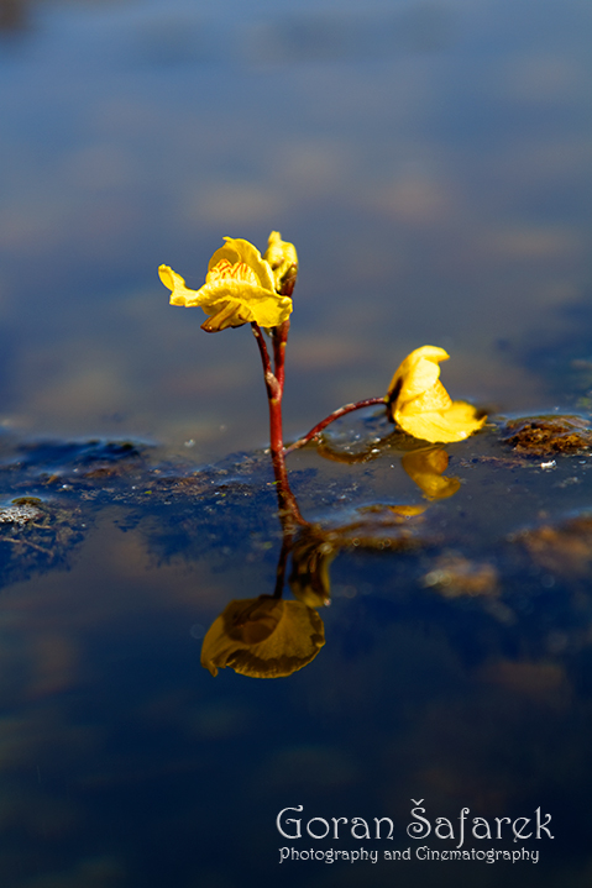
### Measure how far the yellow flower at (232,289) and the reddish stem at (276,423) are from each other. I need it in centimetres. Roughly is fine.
3

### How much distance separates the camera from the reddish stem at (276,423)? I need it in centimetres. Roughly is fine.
18

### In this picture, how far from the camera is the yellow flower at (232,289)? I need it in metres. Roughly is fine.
0.16

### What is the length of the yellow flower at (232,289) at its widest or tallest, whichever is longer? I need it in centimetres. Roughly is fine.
2

